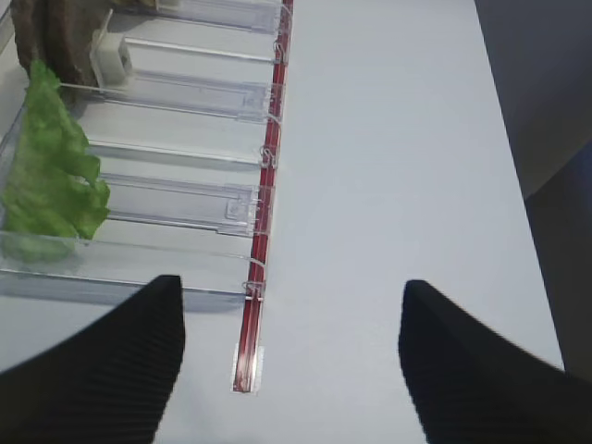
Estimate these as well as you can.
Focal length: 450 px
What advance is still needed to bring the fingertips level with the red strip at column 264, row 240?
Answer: The axial distance from the jaws to the red strip at column 264, row 240 is 0.178 m.
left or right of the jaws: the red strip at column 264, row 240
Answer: With the gripper as reference, the red strip at column 264, row 240 sits to the left.
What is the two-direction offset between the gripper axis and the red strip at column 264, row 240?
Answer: To line the gripper up with the red strip at column 264, row 240 in its own frame, it should move 0.022 m to the left and 0.068 m down.
